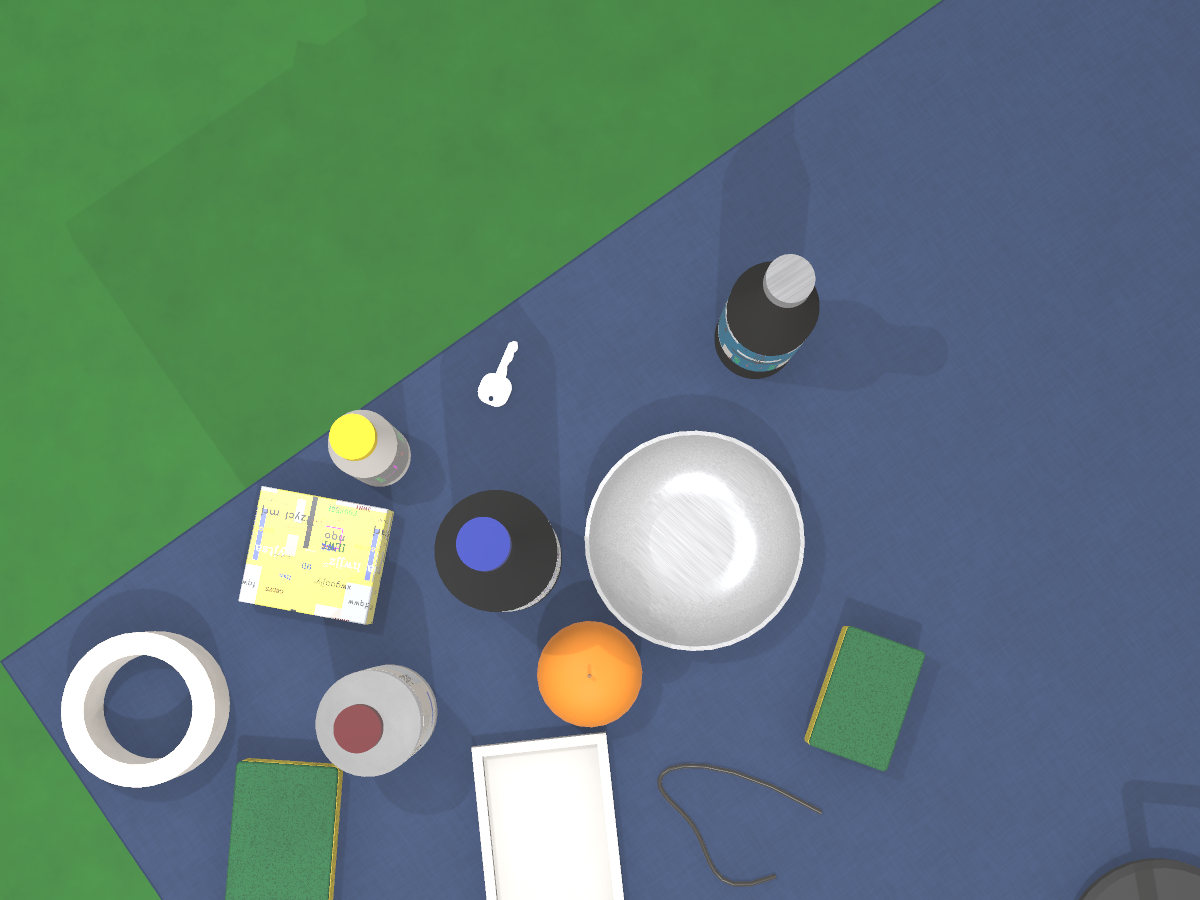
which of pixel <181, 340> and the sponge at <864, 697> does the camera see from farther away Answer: Pixel <181, 340>
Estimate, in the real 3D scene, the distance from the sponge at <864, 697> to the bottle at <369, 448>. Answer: About 1.3ft
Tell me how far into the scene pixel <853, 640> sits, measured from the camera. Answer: About 3.9ft
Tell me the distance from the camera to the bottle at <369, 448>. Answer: About 3.6ft
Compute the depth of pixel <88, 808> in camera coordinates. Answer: About 6.8ft
